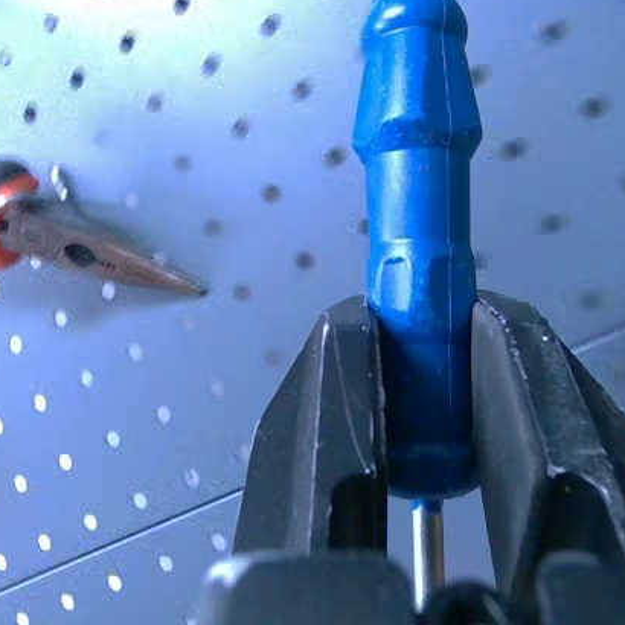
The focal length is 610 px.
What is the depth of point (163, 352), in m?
0.22
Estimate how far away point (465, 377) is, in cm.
9.0
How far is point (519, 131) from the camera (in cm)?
18.1
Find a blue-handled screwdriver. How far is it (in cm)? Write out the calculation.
Pixel: (418, 183)
Opposite edges: (368, 286), (475, 288)
Size in pixels = sqrt((475 - 368)^2 + (288 - 286)^2) = 107 px
Actual size ≈ 1.7 cm
Depth = focal length * actual size / size in pixels = 610 * 1.7 / 107 = 9.7 cm
